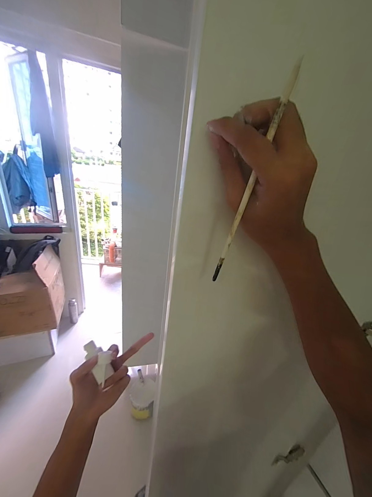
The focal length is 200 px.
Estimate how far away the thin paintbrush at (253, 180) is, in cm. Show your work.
Opposite edges: (301, 57), (212, 280)
Physical size across the line of sight: about 22.2 cm
Size in the image = sqrt((301 - 212)^2 + (280 - 57)^2) = 240 px
Depth = focal length * physical size / size in the image = 200 * 22.2 / 240 = 18.5 cm
